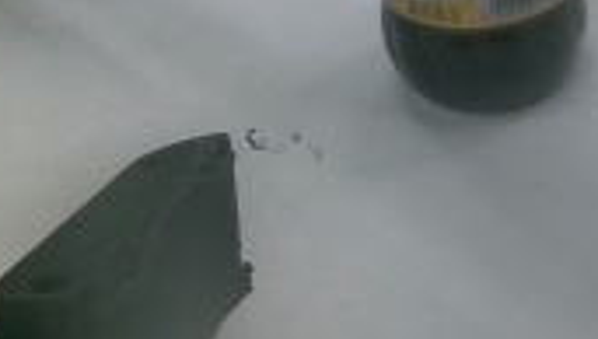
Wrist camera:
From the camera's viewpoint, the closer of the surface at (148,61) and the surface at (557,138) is the surface at (557,138).
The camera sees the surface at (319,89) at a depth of 10.4in.
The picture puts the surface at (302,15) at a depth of 11.9in.
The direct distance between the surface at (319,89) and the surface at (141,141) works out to 2.4in.
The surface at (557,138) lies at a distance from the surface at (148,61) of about 6.3in.
